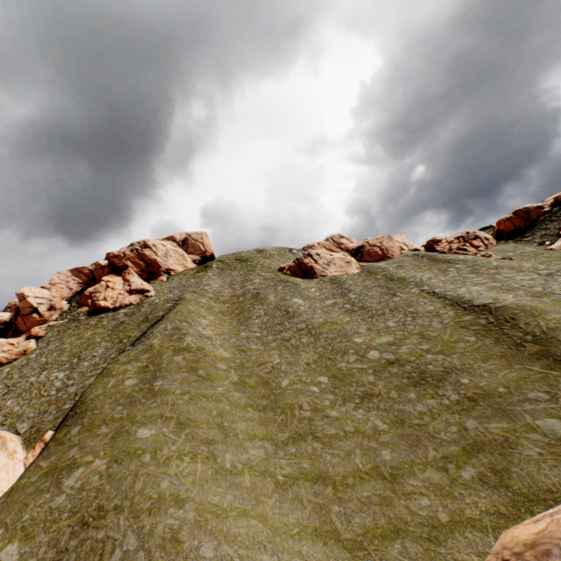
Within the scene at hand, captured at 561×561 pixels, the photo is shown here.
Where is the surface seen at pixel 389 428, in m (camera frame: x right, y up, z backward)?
(7.32, -9.91, -18.81)

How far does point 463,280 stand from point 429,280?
3.89 m

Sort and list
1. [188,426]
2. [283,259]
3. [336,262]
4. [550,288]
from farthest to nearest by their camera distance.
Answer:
[283,259] > [336,262] > [550,288] > [188,426]

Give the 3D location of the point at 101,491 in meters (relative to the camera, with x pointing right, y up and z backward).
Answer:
(-9.44, -11.10, -14.77)

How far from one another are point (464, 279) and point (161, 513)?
1573 inches

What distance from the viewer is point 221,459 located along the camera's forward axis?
16750 mm

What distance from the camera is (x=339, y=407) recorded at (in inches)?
856

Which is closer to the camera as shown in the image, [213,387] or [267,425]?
[267,425]

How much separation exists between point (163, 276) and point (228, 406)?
5167cm

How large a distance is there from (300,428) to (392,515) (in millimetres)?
7726

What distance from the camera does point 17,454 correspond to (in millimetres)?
20625

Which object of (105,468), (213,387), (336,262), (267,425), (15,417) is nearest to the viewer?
(105,468)

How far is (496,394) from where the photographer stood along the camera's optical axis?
18594mm

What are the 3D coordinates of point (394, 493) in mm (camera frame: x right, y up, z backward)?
(5881, -11057, -14531)

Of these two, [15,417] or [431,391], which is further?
[15,417]

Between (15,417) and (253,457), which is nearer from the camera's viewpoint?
(253,457)

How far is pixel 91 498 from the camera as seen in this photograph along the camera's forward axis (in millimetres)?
14500

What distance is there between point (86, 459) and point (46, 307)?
5660 cm

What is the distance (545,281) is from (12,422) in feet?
205

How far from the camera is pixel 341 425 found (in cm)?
1991

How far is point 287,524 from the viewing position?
13.2 meters

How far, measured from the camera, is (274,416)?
21.5 metres

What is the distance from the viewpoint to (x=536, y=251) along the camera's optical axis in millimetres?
43594
